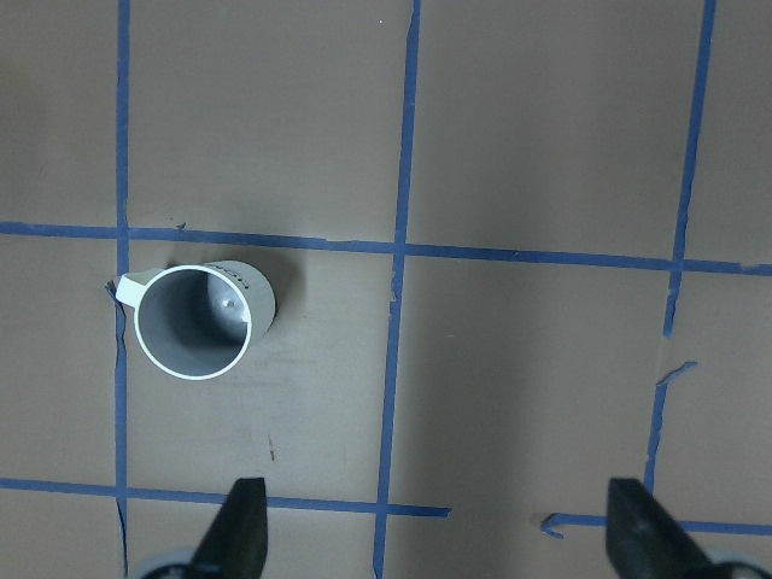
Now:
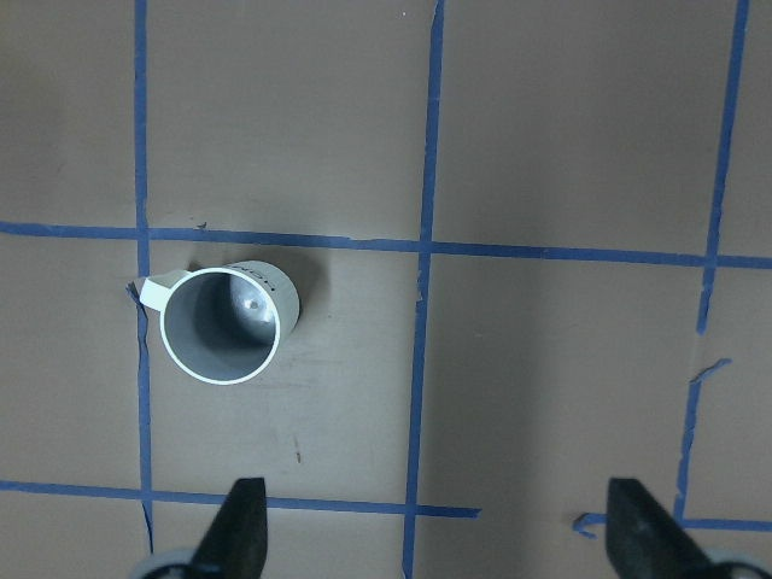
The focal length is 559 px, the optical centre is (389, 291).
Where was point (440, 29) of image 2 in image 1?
[415, 38]
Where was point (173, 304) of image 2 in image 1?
[147, 301]
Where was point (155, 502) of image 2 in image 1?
[129, 499]
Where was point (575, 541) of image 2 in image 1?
[544, 541]
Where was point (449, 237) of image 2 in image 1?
[423, 239]
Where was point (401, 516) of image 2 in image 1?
[372, 515]
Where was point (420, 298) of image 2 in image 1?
[394, 299]
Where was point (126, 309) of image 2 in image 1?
[104, 307]
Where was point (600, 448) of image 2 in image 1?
[569, 448]
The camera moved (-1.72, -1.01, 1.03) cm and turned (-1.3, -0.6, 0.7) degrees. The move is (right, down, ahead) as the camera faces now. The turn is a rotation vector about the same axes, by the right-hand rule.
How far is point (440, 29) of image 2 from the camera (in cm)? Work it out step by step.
Match in image 1: (415, 38)
Lens distortion: small
With the camera's turn undone = (415, 38) rotated by (1.3, 0.6, -0.7) degrees = (418, 22)
Parallax in x = 418 − 440 = -22 px
Pixels from centre = 418 − 389 = 29 px
Depth = (focal length × move right − pixels from centre × move ahead) ÷ parallax = (559 × (-1.72) − 29 × 1.03) ÷ (-22) = (-961.48 − 29.87) ÷ (-22) = -991.35 ÷ (-22) = 45.1 cm
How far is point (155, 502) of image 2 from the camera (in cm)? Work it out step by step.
Match in image 1: (129, 499)
Lens distortion: small
With the camera's turn undone = (129, 499) rotated by (1.3, 0.6, -0.7) degrees = (141, 487)
Parallax in y = 487 − 502 = -15 px
Pixels from centre = 487 − 291 = 196 px
Depth = (focal length × move down − pixels from centre × move ahead) ÷ parallax = (559 × (-1.01) − 196 × 1.03) ÷ (-15) = (-564.59 − 201.88) ÷ (-15) = -766.47 ÷ (-15) = 51.1 cm
